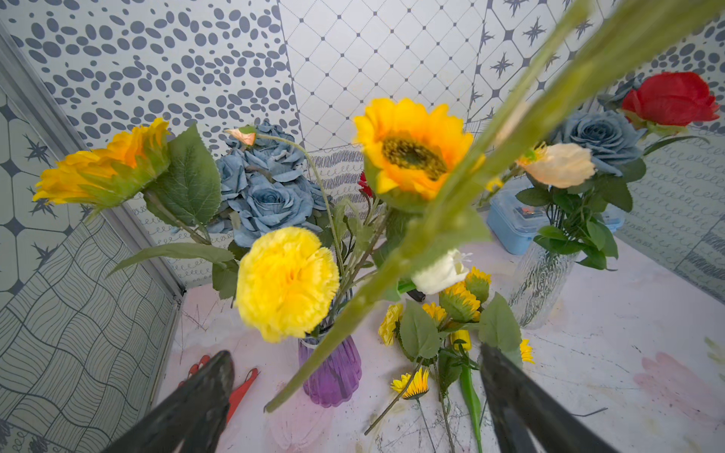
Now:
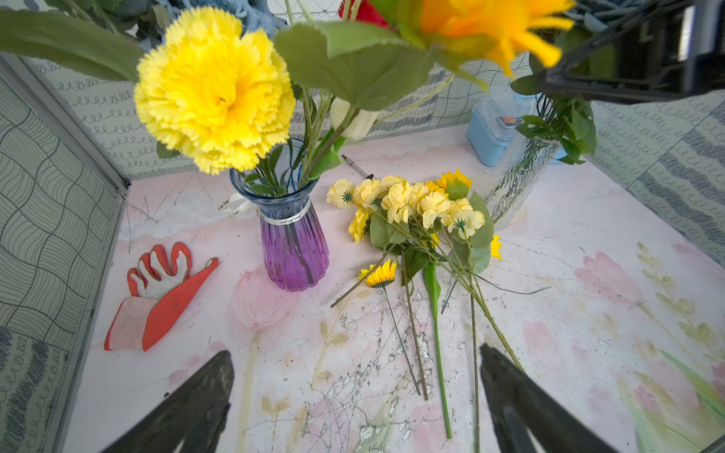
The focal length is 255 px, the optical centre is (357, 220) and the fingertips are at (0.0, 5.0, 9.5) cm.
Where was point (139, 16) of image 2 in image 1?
[220, 215]
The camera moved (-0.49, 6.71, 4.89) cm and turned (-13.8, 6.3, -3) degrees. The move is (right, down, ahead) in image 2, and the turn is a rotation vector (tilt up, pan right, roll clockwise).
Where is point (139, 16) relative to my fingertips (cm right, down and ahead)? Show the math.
In image 1: (220, 215)
Lens distortion: small, but non-square pixels can throw off triangulation
Depth by eye ≈ 18.2 cm
Right of the camera ≈ -15.6 cm
Down from the camera ≈ -13.7 cm
Offset = (right, down, depth) − fingertips = (-15.6, -13.7, 18.2) − (0.0, 5.0, 9.5) = (-15.6, -18.7, 8.7) cm
Between the fingers? no
